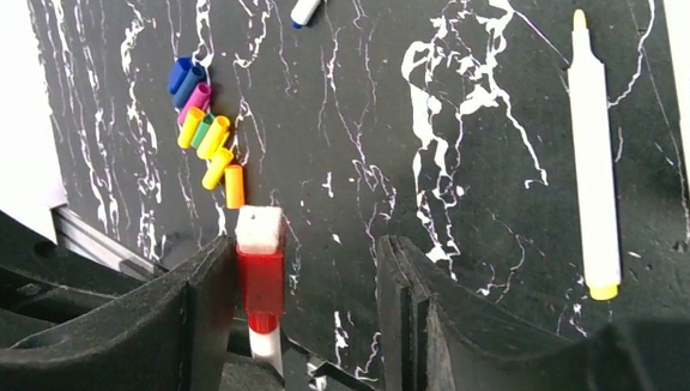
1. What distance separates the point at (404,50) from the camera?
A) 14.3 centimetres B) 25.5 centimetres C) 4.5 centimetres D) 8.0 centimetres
B) 25.5 centimetres
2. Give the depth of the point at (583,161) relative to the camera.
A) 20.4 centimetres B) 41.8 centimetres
A) 20.4 centimetres
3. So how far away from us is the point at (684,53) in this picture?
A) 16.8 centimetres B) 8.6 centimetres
A) 16.8 centimetres
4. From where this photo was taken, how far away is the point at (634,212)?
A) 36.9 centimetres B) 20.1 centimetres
B) 20.1 centimetres
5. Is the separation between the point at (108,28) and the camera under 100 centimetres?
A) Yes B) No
A) Yes
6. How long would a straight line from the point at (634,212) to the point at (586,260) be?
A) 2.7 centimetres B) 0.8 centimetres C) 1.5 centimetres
A) 2.7 centimetres
